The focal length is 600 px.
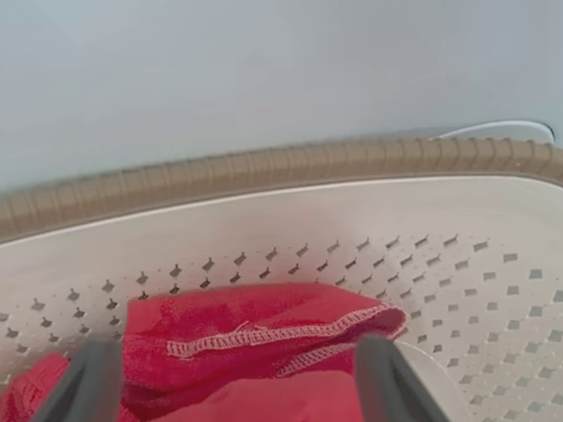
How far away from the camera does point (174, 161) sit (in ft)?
0.662

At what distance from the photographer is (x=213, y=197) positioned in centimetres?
20.9

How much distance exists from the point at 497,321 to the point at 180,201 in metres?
0.143

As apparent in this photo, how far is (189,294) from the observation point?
0.244 m

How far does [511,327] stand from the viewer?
0.247 m

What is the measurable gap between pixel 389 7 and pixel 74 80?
84 millimetres

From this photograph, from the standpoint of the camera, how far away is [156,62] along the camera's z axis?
0.507 ft

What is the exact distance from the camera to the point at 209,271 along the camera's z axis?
0.242m

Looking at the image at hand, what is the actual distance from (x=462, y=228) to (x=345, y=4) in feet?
0.365

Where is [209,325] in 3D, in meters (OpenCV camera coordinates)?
(-0.029, 0.046, 0.237)

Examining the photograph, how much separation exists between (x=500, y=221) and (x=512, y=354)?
0.061 m

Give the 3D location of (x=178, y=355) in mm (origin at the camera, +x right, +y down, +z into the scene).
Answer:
(-40, 57, 228)

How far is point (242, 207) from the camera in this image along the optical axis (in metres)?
0.216

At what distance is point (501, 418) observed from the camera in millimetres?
256

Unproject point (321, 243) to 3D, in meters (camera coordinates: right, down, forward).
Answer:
(0.017, 0.014, 0.246)

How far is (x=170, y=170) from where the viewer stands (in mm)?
203
